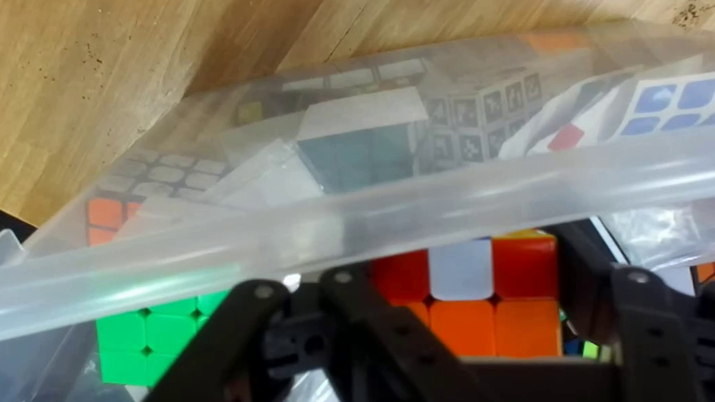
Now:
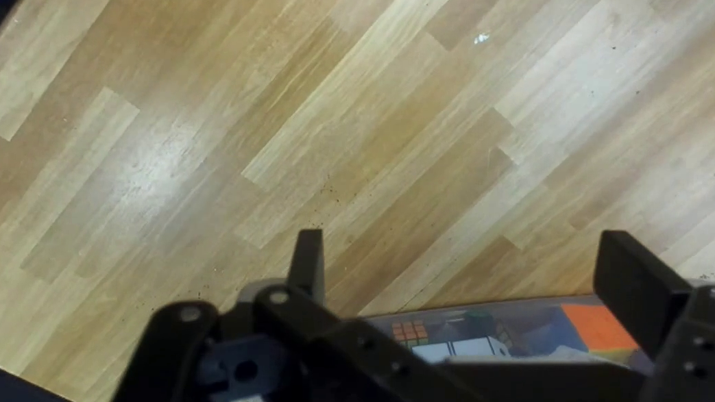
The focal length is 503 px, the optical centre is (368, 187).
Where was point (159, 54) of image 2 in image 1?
out of view
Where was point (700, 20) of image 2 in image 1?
out of view
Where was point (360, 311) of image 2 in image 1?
[278, 65]
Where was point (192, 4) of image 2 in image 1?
out of view
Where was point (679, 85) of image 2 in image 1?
out of view
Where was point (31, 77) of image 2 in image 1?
out of view
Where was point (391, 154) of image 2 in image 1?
out of view
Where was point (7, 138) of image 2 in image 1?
out of view
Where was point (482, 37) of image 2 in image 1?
out of view
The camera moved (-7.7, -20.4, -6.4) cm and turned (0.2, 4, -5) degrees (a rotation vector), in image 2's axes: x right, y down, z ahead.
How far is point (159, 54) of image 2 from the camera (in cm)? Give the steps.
In image 1: out of view, so can't triangulate
Depth by eye ≈ 32.6 cm
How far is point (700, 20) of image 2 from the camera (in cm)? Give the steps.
In image 1: out of view, so can't triangulate
Depth by eye ≈ 36.6 cm
